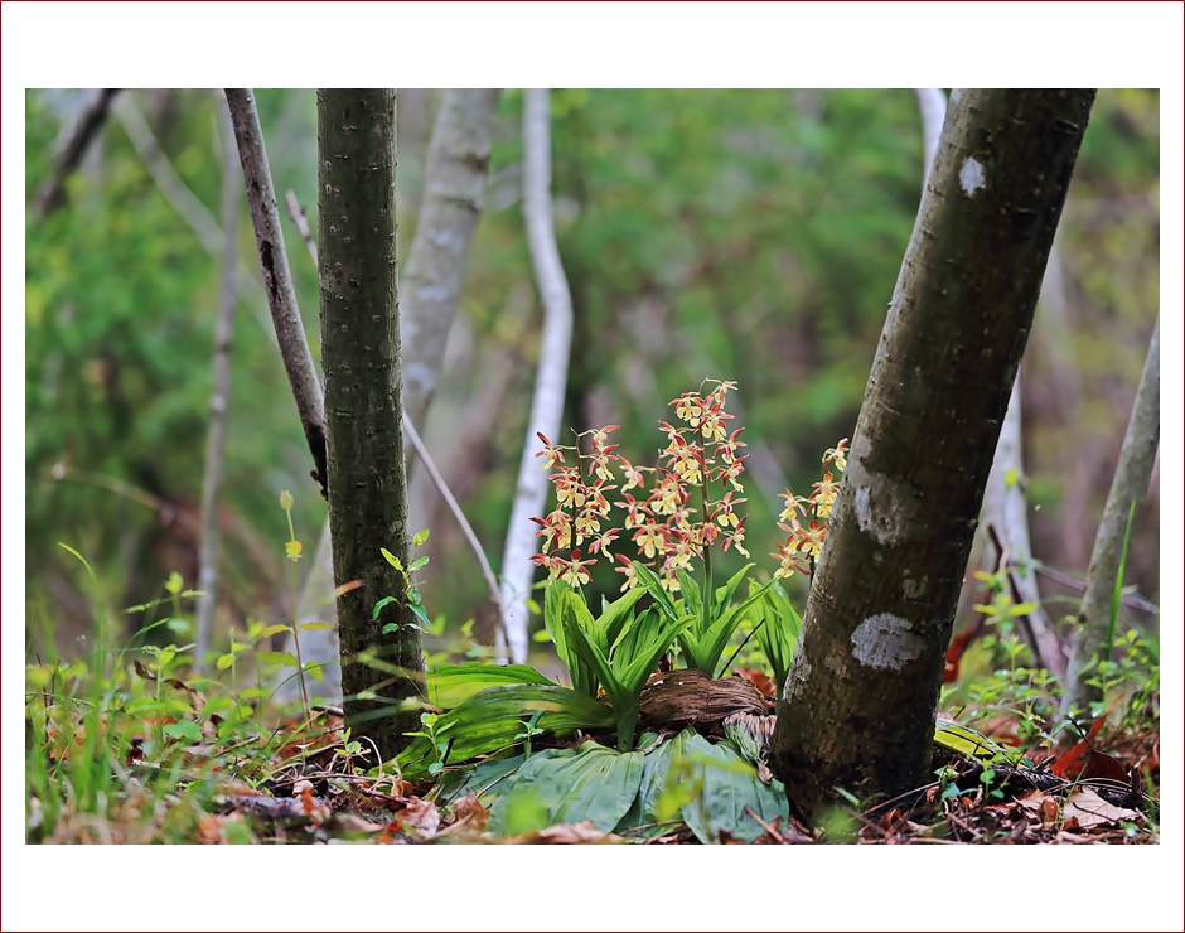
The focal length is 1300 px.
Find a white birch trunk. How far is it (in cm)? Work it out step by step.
Pixel: (549, 367)
Opposite edges: (523, 660), (543, 90)
Size in pixels = √((543 − 523)² + (660 − 90)²) = 570 px
Physical size ≈ 99.7 cm
Depth = focal length × physical size / size in pixels = 1300 × 99.7 / 570 = 227.4 cm
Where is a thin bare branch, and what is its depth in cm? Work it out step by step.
Pixel: (219, 392)
Opposite edges: (204, 670), (230, 115)
Size in pixels = √((230 − 204)² + (670 − 115)²) = 556 px
Physical size ≈ 106.9 cm
Depth = focal length × physical size / size in pixels = 1300 × 106.9 / 556 = 249.9 cm
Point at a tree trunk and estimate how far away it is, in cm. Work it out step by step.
Pixel: (928, 449)
Opposite edges: (812, 812), (1024, 91)
Size in pixels = √((1024 − 812)² + (812 − 91)²) = 752 px
Physical size ≈ 70.3 cm
Depth = focal length × physical size / size in pixels = 1300 × 70.3 / 752 = 121.5 cm
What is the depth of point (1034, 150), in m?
1.174
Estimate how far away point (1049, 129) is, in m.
1.175
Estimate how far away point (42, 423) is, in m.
2.848
